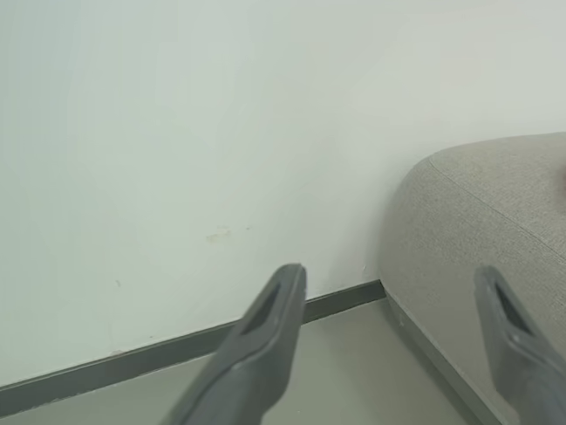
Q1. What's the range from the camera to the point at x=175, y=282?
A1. About 0.66 metres

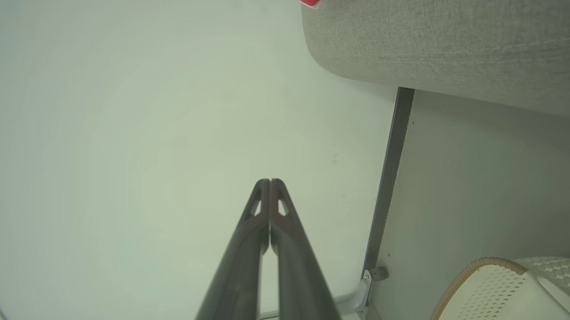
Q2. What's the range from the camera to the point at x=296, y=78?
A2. About 0.58 metres

